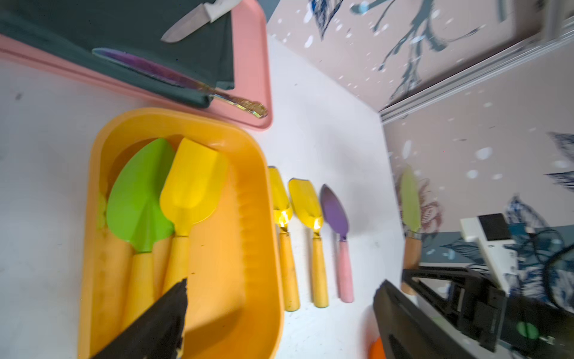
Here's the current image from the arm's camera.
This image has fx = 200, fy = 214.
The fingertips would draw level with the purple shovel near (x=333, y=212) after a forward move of 0.257 m.
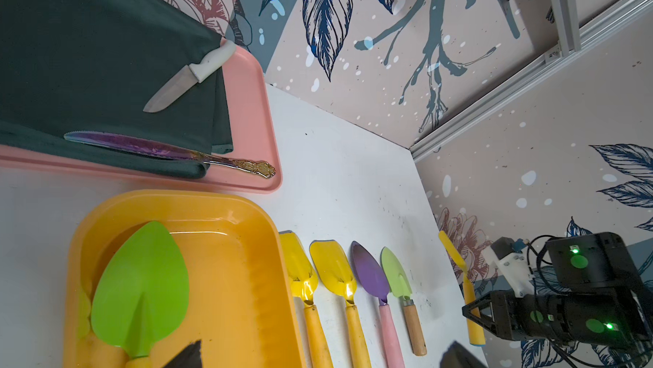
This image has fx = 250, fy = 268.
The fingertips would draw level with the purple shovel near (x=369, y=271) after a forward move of 0.263 m.
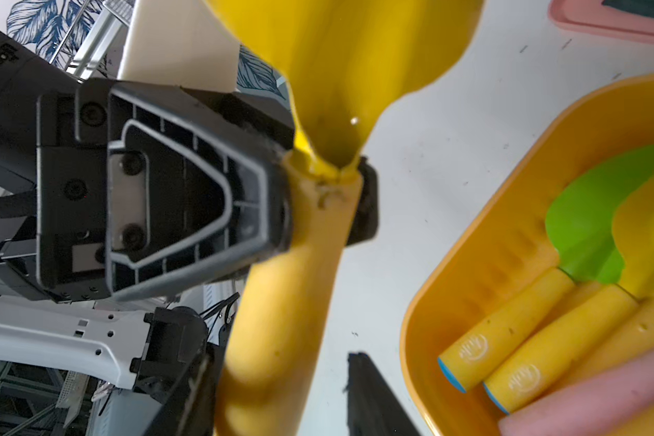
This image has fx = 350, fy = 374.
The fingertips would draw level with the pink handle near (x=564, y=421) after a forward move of 0.055 m.
